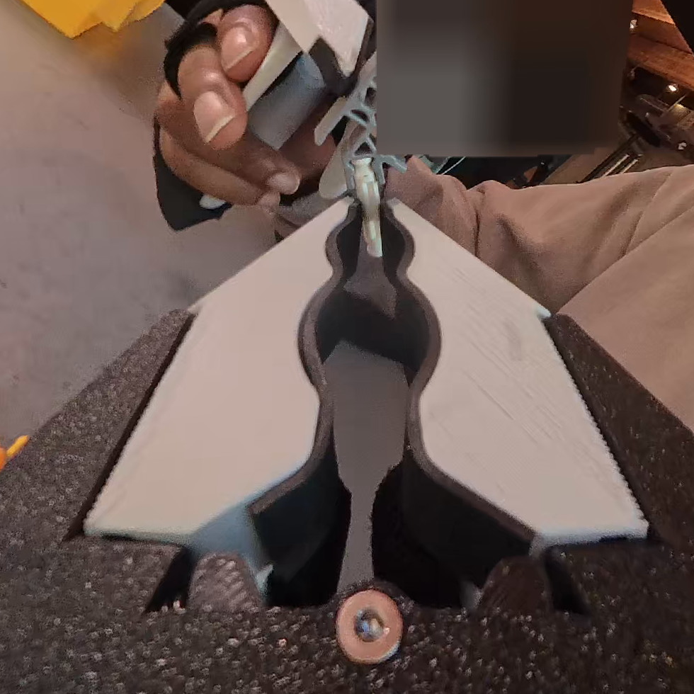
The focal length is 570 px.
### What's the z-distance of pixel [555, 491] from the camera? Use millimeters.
70 millimeters

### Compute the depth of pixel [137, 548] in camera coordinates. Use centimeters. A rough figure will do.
7 centimeters

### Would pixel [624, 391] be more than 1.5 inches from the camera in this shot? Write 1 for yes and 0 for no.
1

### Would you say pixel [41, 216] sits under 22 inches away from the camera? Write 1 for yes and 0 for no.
1

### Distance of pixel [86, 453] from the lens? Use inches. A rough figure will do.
3 inches

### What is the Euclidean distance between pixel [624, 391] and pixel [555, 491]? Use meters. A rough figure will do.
0.02 meters

